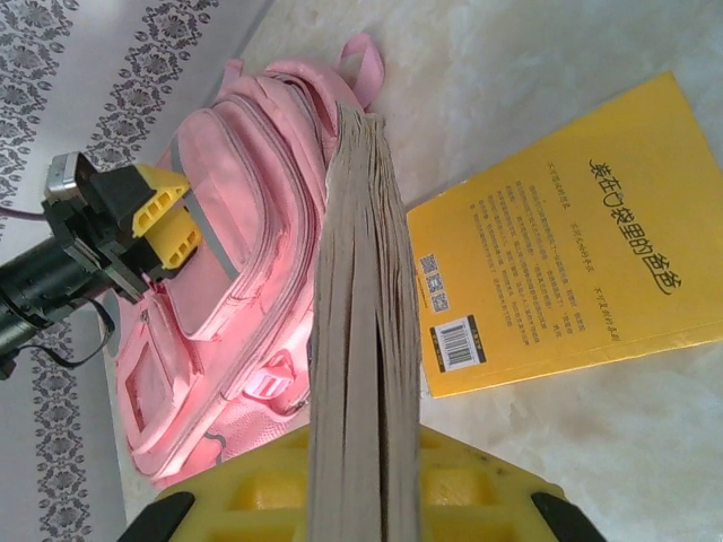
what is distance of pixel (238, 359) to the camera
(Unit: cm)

37.0 cm

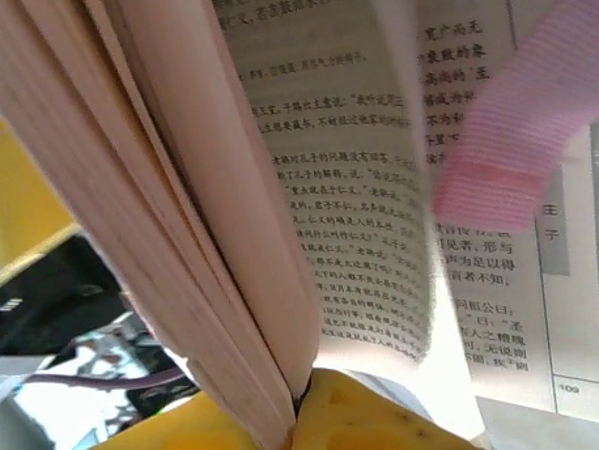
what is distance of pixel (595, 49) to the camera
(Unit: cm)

9.9 cm

